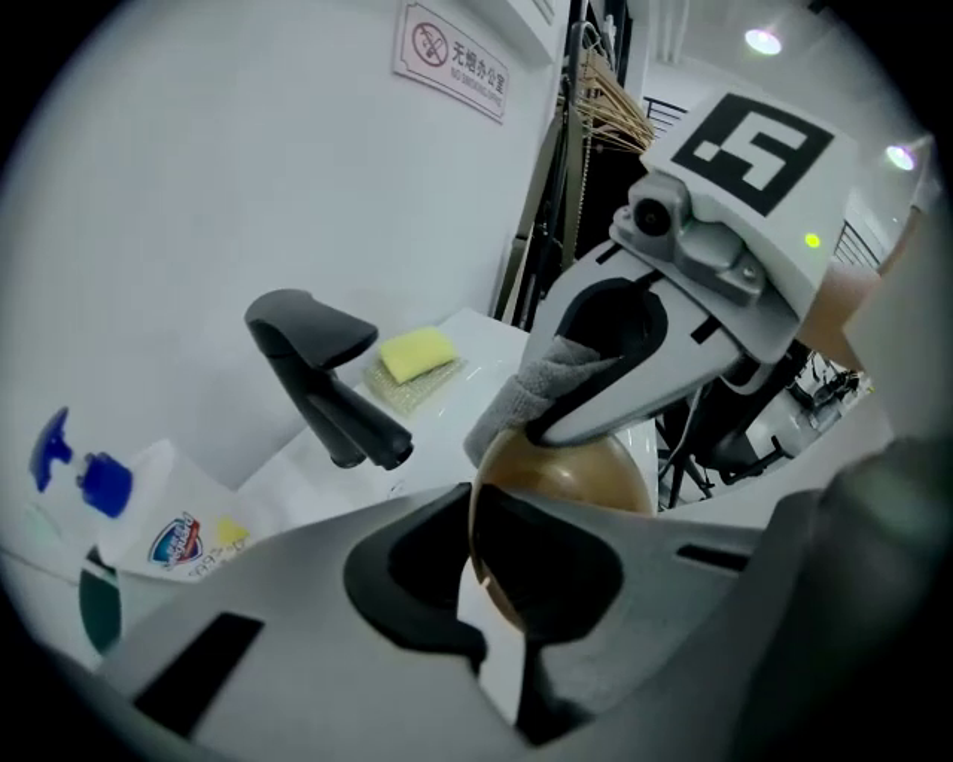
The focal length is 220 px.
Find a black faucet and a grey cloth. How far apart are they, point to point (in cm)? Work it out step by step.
Black faucet: at (303, 334), depth ≈ 7.8 cm
Grey cloth: at (571, 363), depth ≈ 9.7 cm
Offset in the image plane ≈ 11.5 cm
Depth offset = 9.7 − 7.8 = 1.9 cm
Straight-line distance = √(offset in the image plane² + depth offset²) = √(11.5² + 1.9²) = 11.7 cm
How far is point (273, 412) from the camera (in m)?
0.20
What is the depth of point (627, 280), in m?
0.09
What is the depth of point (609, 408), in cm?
8.6
